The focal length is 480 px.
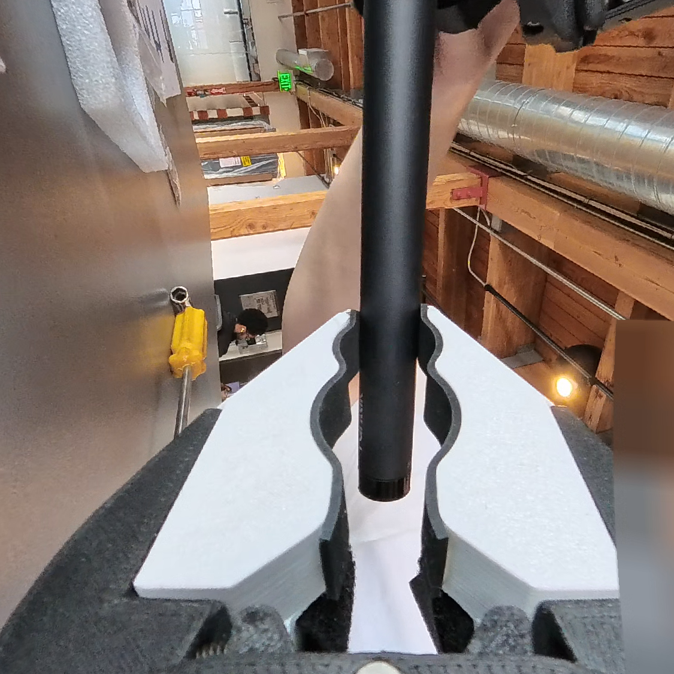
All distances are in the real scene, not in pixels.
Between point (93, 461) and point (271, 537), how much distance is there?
0.07 meters

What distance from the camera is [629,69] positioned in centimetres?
253.4

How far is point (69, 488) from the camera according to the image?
10.9 centimetres

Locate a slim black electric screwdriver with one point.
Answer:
(393,154)

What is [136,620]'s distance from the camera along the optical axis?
0.06 metres

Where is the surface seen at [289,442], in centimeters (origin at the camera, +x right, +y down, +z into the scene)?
(-0.8, 1.9, 8.8)

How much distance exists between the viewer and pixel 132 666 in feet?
0.19

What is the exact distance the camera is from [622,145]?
6.115 ft

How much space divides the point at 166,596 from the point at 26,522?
3.9 centimetres

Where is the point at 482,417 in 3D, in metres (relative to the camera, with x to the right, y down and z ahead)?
(0.029, 0.016, 0.089)

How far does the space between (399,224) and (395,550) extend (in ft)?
0.75

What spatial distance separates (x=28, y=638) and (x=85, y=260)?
0.12m

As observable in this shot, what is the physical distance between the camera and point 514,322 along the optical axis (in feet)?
12.56

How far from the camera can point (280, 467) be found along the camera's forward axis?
8.3 centimetres

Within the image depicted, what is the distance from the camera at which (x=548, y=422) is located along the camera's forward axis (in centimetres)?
8.5
